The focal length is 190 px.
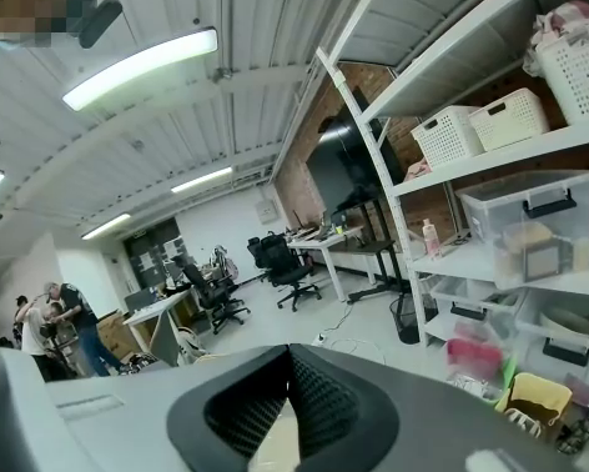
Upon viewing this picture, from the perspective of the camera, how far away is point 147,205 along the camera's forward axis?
11.188 ft

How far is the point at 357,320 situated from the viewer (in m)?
1.535

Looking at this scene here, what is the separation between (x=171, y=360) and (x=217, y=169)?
10.201 feet

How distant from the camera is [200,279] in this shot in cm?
223.6

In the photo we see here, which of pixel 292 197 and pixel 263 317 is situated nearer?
pixel 263 317

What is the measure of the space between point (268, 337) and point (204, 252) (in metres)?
3.141

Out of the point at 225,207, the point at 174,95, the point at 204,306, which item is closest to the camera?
the point at 174,95

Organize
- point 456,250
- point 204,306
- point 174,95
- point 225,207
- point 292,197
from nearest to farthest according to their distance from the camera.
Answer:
point 456,250 → point 174,95 → point 204,306 → point 292,197 → point 225,207

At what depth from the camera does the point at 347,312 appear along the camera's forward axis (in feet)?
5.623

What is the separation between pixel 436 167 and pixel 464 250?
1.438 ft

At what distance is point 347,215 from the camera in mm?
2301

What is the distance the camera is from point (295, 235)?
3.263 metres

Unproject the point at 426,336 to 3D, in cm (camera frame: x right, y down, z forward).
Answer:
(81.7, 60.1, 93.8)

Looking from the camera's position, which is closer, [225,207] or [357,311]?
[357,311]

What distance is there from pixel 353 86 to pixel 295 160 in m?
1.796

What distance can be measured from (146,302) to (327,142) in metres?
2.753

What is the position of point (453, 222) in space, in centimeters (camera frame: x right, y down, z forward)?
(109.2, -11.0, 109.4)

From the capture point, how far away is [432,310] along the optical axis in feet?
3.547

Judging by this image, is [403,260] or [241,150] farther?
[241,150]

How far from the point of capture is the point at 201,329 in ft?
8.101

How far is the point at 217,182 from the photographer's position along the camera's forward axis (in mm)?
3925

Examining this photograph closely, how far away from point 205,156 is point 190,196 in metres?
1.367

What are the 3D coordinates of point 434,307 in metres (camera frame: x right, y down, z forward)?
(0.961, 0.470, 1.069)
